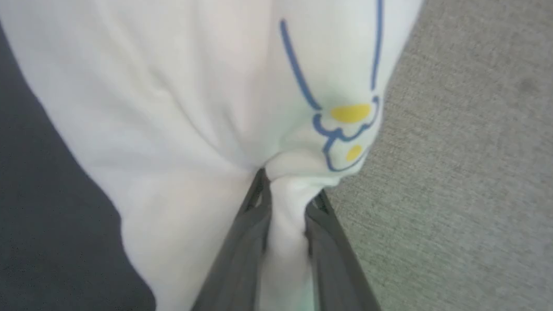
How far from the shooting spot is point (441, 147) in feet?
0.295

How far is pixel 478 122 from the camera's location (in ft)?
0.293

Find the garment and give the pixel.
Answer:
(177, 94)

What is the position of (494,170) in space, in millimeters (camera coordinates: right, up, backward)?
(78, -5, -89)

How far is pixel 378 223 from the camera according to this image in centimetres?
9.3

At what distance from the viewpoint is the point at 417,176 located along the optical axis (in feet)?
0.298

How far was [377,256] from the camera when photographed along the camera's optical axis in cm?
9.3

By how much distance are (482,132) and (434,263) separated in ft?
0.164

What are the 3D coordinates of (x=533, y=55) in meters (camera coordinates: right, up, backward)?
(0.095, 0.037, -0.089)

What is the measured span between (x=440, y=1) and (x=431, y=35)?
0.014m

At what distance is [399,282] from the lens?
0.093 meters

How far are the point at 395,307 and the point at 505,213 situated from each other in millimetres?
52

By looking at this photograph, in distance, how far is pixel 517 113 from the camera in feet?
0.291

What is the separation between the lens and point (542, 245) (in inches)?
3.49

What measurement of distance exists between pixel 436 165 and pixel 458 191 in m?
0.012
